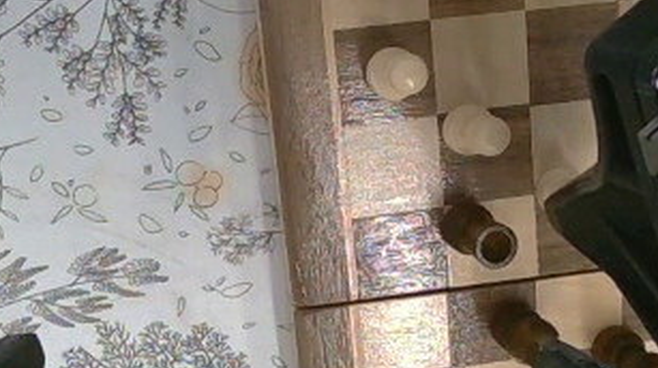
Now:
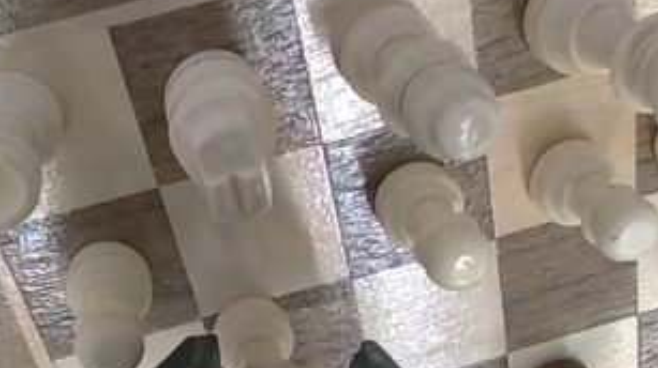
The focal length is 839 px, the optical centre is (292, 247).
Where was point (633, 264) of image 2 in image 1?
out of view
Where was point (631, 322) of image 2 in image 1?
out of view
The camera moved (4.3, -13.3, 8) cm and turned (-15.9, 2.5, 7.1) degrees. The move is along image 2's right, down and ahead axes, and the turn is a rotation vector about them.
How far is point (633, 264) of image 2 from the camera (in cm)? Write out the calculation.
Match in image 1: out of view, so can't triangulate
Depth by eye ≈ 17.9 cm
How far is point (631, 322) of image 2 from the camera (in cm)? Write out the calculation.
Match in image 1: out of view, so can't triangulate
Depth by eye ≈ 18.7 cm
